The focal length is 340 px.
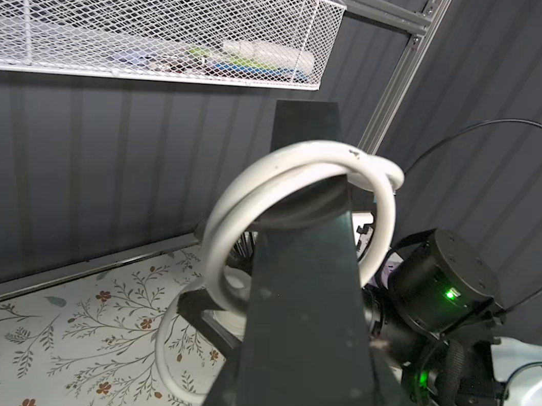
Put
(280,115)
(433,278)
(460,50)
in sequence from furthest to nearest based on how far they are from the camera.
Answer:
(460,50) → (433,278) → (280,115)

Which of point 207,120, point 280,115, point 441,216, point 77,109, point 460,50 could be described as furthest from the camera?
point 441,216

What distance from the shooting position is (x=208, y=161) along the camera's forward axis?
61.1 cm

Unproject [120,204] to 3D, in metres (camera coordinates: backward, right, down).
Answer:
(-0.568, -0.233, -0.001)

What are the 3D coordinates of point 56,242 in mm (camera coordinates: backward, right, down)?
(-548, -313, 51)

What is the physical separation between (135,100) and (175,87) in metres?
0.056

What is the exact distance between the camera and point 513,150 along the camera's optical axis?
62.4cm

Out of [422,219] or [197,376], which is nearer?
[197,376]

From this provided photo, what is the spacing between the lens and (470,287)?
0.240 m

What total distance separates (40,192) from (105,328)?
0.192 metres

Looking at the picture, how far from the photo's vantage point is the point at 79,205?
530mm

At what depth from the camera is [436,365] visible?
11.15 inches

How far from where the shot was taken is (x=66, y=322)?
50.2 cm

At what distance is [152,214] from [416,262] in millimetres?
477

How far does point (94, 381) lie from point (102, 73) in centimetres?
35.3

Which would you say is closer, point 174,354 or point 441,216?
point 174,354

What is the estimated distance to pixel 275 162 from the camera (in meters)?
0.109

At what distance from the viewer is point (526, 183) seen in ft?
2.021

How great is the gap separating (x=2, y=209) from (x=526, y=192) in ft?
2.772

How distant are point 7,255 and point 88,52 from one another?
0.344 metres

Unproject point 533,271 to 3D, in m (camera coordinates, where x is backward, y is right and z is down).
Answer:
(-0.636, 0.512, 0.124)

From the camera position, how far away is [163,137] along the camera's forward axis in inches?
20.93

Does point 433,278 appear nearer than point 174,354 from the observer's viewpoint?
Yes
